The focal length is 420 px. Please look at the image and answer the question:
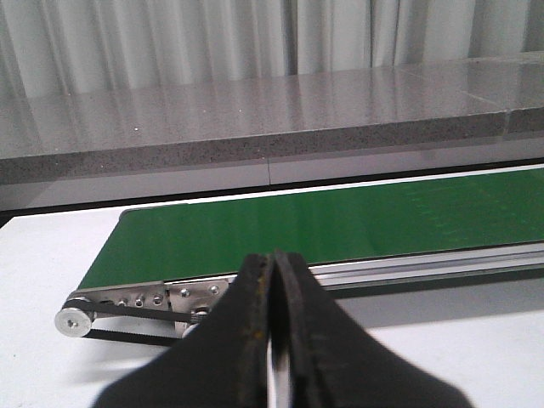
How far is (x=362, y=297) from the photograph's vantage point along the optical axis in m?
0.414

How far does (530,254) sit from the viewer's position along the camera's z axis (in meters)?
0.355

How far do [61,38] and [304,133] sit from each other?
2.954 feet

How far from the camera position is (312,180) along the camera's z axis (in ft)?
2.259

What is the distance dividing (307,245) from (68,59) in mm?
1123

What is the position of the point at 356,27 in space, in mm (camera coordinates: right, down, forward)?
(237, -446, 1186)

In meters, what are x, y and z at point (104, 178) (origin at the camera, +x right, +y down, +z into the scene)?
(-0.269, -0.012, 0.670)

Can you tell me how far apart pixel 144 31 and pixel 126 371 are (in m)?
1.073

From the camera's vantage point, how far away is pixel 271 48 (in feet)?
4.005

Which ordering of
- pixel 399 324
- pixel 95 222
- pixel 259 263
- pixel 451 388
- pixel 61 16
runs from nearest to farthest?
pixel 451 388, pixel 259 263, pixel 399 324, pixel 95 222, pixel 61 16

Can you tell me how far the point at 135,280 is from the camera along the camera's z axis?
0.355m

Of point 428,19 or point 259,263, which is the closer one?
point 259,263

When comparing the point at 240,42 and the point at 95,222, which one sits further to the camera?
the point at 240,42

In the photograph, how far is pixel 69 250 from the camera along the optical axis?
560 mm

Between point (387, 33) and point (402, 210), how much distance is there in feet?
3.013

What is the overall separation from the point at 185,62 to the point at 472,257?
108.0 centimetres

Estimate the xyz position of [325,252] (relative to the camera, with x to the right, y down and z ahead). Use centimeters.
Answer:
(4.7, 5.9, 37.0)

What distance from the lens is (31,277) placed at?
1.659 ft

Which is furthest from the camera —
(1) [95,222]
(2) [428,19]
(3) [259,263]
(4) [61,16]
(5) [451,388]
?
(2) [428,19]

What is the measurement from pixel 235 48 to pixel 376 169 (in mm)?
707

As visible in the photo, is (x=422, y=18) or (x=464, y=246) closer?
(x=464, y=246)

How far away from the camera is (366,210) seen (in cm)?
43.7

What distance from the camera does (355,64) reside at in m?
1.229
